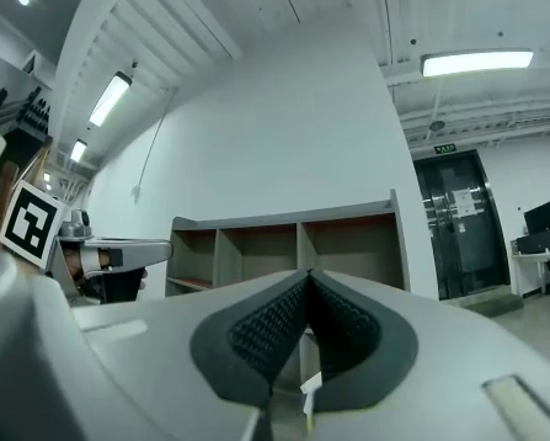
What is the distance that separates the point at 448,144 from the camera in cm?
168.6

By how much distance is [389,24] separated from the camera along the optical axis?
0.800 m

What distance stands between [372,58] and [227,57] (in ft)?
4.617

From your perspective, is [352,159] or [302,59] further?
[302,59]

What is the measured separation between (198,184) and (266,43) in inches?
48.09

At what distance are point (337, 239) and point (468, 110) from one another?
105.85 inches

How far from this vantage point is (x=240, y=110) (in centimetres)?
98.2

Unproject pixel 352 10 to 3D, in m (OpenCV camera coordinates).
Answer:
(0.485, -1.489, 0.729)

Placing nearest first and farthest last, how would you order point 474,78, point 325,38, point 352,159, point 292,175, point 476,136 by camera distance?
point 352,159 < point 292,175 < point 325,38 < point 474,78 < point 476,136

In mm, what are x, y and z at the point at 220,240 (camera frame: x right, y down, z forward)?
(-188, 72, 661)

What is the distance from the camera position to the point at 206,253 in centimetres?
86.4

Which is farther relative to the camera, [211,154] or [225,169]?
[211,154]

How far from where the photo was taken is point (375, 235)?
1.653ft

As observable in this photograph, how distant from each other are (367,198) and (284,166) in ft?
1.160

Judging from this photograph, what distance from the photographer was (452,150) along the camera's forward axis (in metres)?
1.668

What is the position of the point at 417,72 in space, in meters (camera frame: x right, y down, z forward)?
(1.261, -1.316, 1.020)

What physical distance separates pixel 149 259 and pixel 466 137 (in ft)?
12.133

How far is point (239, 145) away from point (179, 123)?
2.928 ft

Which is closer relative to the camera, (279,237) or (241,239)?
(279,237)

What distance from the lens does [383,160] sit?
528mm

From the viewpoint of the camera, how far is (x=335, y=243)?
56.8 cm

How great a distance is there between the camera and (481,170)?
1.807 meters

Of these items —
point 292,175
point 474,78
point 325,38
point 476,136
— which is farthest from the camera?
point 476,136
